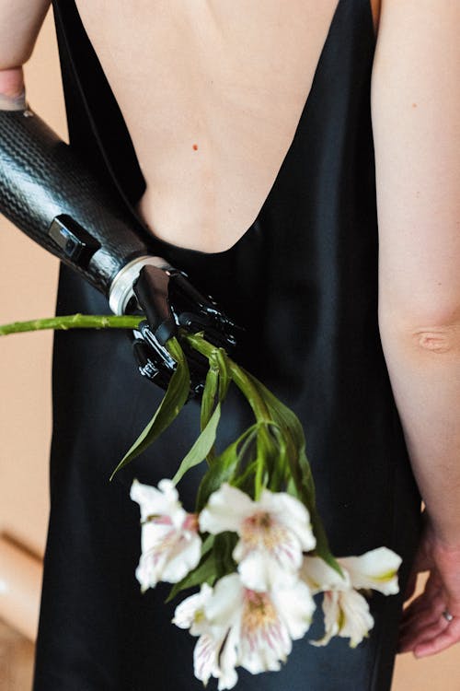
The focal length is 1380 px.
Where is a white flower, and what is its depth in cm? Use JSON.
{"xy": [261, 533], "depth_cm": 88.7}
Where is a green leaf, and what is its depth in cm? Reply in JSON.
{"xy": [298, 467], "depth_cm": 96.7}
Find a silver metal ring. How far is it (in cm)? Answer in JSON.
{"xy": [128, 280], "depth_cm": 127.7}
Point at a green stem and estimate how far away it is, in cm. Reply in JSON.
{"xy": [235, 377], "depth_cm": 108.9}
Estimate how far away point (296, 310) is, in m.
1.254
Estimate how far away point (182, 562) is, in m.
0.906
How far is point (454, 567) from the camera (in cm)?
145.0
